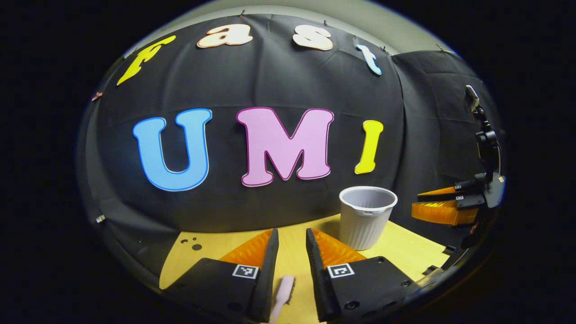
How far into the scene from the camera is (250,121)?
42.5 centimetres

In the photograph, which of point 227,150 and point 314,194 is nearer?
point 227,150

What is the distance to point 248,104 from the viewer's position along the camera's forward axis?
40.5 cm

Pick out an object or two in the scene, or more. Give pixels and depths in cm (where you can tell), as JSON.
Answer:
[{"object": "yellow wooden desk", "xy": [418, 249]}, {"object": "pale pink small broom", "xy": [282, 291]}, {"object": "white ribbed garbage bin", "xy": [365, 216], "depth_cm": 36.7}]

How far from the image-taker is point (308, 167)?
543mm

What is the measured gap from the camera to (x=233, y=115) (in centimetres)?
40.2

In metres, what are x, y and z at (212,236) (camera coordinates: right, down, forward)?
(-0.358, 0.382, 0.543)

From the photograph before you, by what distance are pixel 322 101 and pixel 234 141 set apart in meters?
0.358

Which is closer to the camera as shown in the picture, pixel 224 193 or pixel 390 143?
pixel 224 193

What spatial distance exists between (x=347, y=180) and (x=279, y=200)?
1.088 feet

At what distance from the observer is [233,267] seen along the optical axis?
61mm

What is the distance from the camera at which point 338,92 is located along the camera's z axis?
1.620 ft

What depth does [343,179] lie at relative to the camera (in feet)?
2.044

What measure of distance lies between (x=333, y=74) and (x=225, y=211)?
76.0cm

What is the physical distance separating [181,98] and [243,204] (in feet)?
1.599

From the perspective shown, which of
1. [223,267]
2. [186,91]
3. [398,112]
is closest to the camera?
[223,267]

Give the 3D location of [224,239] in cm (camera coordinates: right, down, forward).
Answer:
(-29.1, 38.2, 53.6)

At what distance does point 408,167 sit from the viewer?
2.410 ft
